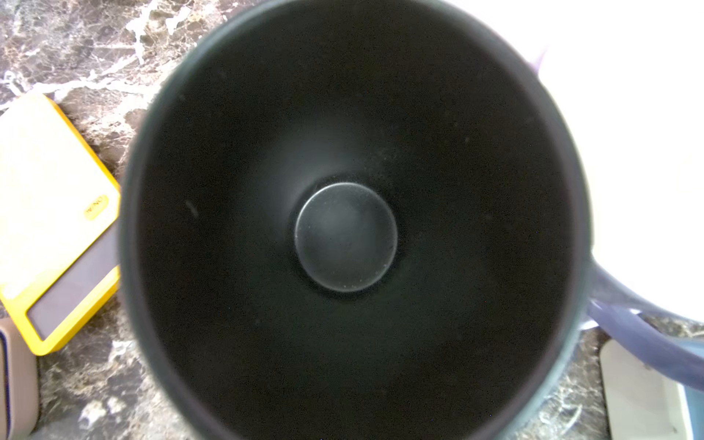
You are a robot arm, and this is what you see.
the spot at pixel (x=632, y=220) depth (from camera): 14.0 centimeters.
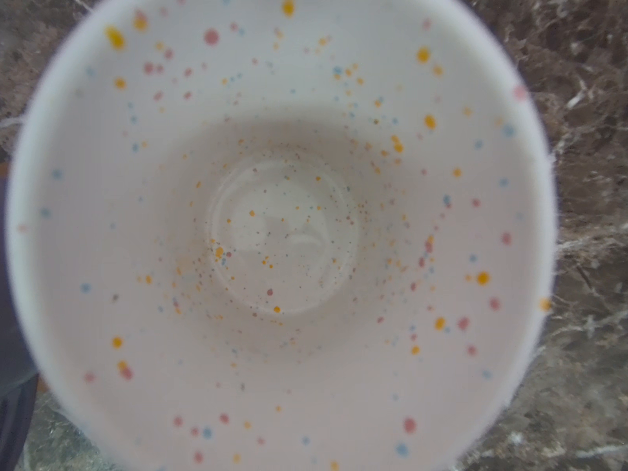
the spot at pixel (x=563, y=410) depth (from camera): 17.6 centimeters.
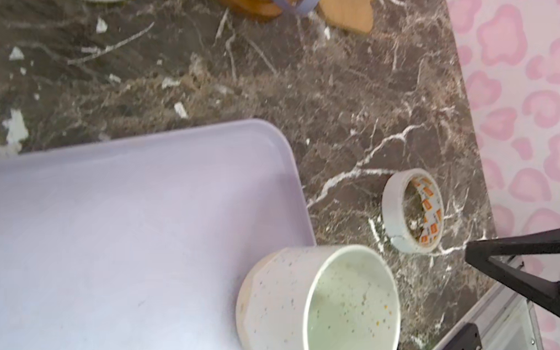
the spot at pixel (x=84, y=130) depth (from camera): 25.2 centimeters.
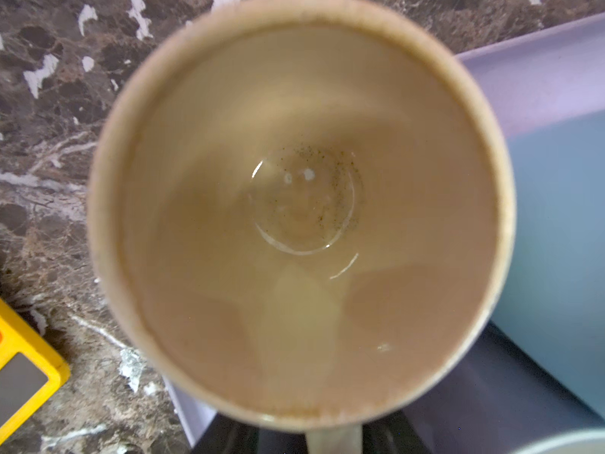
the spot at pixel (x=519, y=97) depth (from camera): 12.9 centimeters.
